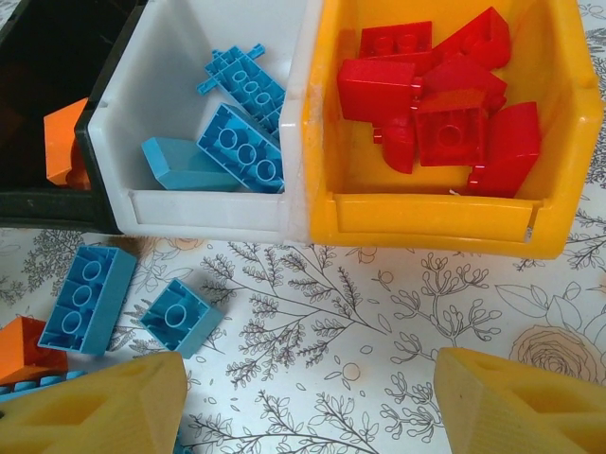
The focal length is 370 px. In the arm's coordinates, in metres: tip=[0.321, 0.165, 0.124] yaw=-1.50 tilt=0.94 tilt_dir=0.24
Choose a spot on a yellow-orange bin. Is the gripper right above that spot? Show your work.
Yellow-orange bin: at (365, 203)
Where the gripper would land: (357, 394)
Offset right in the image ≈ 0.015 m
Offset up in the image ≈ 0.083 m
Image right, in the arm's axes = (cos(yaw), sin(yaw)) = (cos(-1.50), sin(-1.50)) = (0.071, -0.997)
Image up, in the arm's axes = (-sin(yaw), cos(yaw)) = (0.997, 0.071)
Move = offset right × image right + offset up × image up = 0.015 × (0.071, -0.997) + 0.083 × (0.997, 0.071) = (0.084, -0.009) m
Target = tip + move = (0.321, 0.165) + (0.084, -0.009) = (0.405, 0.156) m
Length of the move = √(0.084² + (-0.009)²) = 0.084 m
Lined up (within 0.02 m)? 0.084 ≥ 0.02, so no
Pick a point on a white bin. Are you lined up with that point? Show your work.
White bin: at (150, 99)
Where the gripper would land: (357, 394)
Offset right in the image ≈ -0.109 m
Offset up in the image ≈ 0.166 m
Image right, in the arm's axes = (cos(yaw), sin(yaw)) = (cos(-1.50), sin(-1.50)) = (0.071, -0.997)
Image up, in the arm's axes = (-sin(yaw), cos(yaw)) = (0.997, 0.071)
Move = offset right × image right + offset up × image up = -0.109 × (0.071, -0.997) + 0.166 × (0.997, 0.071) = (0.158, 0.120) m
Target = tip + move = (0.321, 0.165) + (0.158, 0.120) = (0.479, 0.285) m
Length of the move = √(0.158² + 0.120²) = 0.198 m
Lined up (within 0.02 m)? 0.198 ≥ 0.02, so no
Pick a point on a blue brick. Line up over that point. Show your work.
Blue brick: at (85, 314)
Where the gripper would land: (357, 394)
Offset right in the image ≈ -0.157 m
Offset up in the image ≈ 0.046 m
Image right, in the arm's axes = (cos(yaw), sin(yaw)) = (cos(-1.50), sin(-1.50)) = (0.071, -0.997)
Image up, in the arm's axes = (-sin(yaw), cos(yaw)) = (0.997, 0.071)
Move = offset right × image right + offset up × image up = -0.157 × (0.071, -0.997) + 0.046 × (0.997, 0.071) = (0.035, 0.160) m
Target = tip + move = (0.321, 0.165) + (0.035, 0.160) = (0.356, 0.325) m
Length of the move = √(0.035² + 0.160²) = 0.164 m
Lined up already (within 0.02 m)? 0.164 ≥ 0.02, so no
